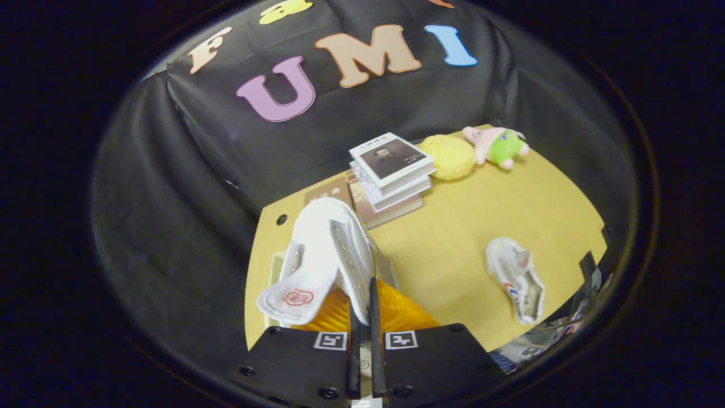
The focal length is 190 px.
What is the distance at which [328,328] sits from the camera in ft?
0.254

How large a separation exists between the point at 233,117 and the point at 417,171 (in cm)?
75.7

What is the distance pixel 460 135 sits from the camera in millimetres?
676

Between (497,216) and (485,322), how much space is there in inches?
11.45

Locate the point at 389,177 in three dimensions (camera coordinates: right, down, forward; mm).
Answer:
(55, -95, 442)

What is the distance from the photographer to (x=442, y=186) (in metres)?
0.516

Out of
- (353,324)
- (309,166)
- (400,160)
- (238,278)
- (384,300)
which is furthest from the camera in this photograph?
(309,166)

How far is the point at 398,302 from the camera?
105mm

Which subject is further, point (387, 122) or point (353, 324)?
point (387, 122)

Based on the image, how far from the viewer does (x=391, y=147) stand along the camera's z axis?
54.8 cm

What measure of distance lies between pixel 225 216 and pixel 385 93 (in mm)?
924

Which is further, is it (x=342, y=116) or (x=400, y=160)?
(x=342, y=116)

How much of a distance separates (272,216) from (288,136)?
0.401m

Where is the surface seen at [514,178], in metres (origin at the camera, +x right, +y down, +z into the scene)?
(0.451, -0.116, 0.428)

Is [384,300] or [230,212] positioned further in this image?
[230,212]

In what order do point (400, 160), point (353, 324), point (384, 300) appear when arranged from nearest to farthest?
point (353, 324), point (384, 300), point (400, 160)

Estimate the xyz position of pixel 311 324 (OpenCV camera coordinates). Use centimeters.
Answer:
(-3.0, 7.0, 7.9)

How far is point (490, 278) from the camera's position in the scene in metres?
0.300

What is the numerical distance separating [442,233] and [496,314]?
0.854 feet

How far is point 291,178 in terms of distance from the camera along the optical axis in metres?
0.839

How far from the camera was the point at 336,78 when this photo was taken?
0.518 m

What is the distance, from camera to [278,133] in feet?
2.132

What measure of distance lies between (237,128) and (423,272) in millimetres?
888
